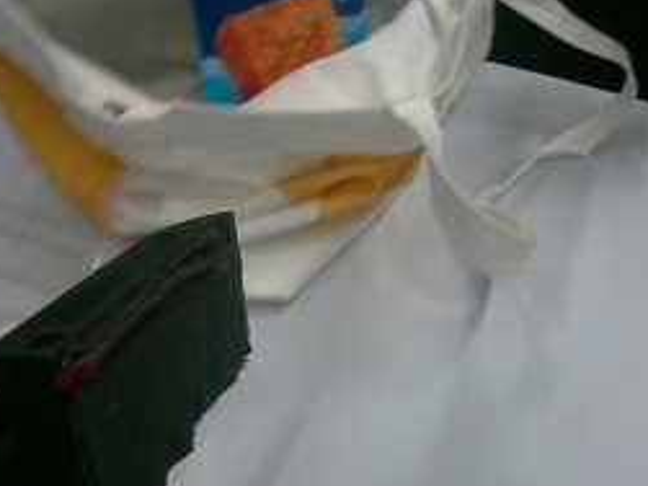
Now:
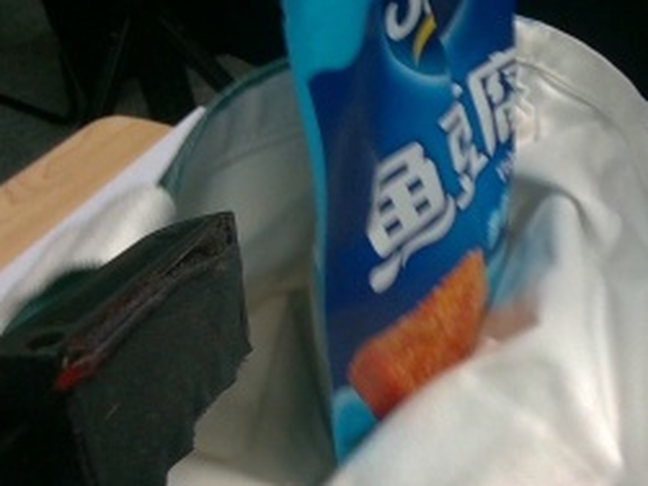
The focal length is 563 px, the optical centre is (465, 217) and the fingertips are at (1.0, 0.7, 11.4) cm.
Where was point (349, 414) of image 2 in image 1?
[217, 79]
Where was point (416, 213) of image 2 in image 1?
out of view
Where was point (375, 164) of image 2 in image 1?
out of view
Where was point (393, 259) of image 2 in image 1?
out of view
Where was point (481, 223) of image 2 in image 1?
out of view
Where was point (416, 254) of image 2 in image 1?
out of view
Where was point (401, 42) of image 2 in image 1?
out of view
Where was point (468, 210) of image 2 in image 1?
out of view
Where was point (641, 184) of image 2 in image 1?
out of view
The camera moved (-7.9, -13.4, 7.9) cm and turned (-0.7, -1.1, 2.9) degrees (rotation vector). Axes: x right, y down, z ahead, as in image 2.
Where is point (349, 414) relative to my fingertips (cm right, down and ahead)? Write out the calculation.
In image 1: (217, 79)
Lens distortion: small
Corrected for the turn = (217, 79) rotated by (0.7, 1.1, -2.9) degrees = (222, 85)
Shift in y = 85 - 414 = -329 px
Pixels from centre = 85 - 217 = -132 px
Depth = (focal length * move down - pixels from centre * move ahead) / shift = (563 * (-13.4) - (-132) * 7.9) / (-329) = (-7544.2 - (-1042.8)) / (-329) = -6501.4 / (-329) = 19.8 cm
Right of the camera = (x - centre x) * depth / focal length = (349 - 465) * 19.8 / 563 = -4.1 cm
Down from the camera = (y - centre y) * depth / focal length = (414 - 217) * 19.8 / 563 = 6.9 cm
From the fingertips = (right, down, depth) - fingertips = (-4.1, 6.9, 19.8) - (1.0, 0.7, 11.4) = (-5.1, 6.2, 8.4) cm
Between the fingers? no
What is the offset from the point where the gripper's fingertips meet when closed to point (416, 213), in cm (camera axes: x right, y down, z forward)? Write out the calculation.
In image 1: out of view, so can't triangulate
Estimated depth ≈ 18.1 cm
Right of the camera = (x - centre x) * depth / focal length = (416 - 465) * 18.1 / 563 = -1.6 cm
Down from the camera = (y - centre y) * depth / focal length = (213 - 217) * 18.1 / 563 = -0.1 cm
From the fingertips = (right, down, depth) - fingertips = (-1.6, -0.1, 18.1) - (1.0, 0.7, 11.4) = (-2.6, -0.8, 6.7) cm
Between the fingers? no
